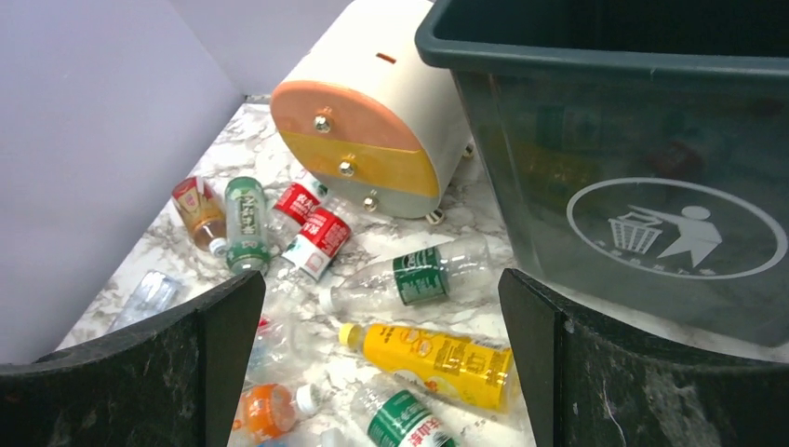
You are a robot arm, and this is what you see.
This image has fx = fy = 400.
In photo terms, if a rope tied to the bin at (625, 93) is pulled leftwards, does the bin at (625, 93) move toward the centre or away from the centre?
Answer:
toward the centre
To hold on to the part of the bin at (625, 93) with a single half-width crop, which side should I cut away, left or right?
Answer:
left
